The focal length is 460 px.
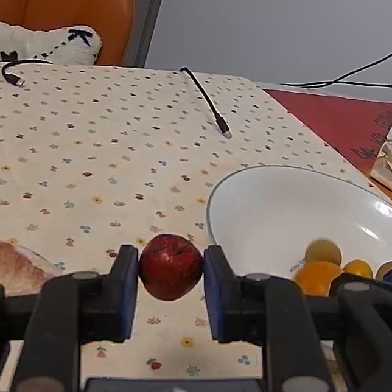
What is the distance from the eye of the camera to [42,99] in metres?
0.450

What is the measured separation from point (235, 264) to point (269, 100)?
389mm

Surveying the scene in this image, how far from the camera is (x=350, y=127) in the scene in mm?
661

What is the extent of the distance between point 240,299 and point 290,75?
1.229 m

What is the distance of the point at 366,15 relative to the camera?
1.013m

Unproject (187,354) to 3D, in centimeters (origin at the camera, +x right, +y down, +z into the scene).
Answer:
(-0.4, 8.9, 24.4)

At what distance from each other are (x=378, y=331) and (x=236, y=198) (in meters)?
0.262

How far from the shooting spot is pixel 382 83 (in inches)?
39.56

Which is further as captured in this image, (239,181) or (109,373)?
(239,181)

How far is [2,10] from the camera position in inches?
32.94

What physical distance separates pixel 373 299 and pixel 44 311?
0.234 ft

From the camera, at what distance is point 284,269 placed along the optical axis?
1.059 feet

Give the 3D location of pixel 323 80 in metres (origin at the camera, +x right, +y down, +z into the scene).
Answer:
(0.347, -0.305, 1.155)

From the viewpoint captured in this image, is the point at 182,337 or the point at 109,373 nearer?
the point at 109,373

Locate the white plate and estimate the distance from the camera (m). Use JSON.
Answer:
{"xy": [258, 205], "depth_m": 0.354}

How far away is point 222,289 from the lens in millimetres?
119

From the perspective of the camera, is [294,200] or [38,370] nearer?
[38,370]

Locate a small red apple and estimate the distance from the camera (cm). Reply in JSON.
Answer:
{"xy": [171, 274], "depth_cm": 15.2}

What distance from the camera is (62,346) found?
2.96 inches
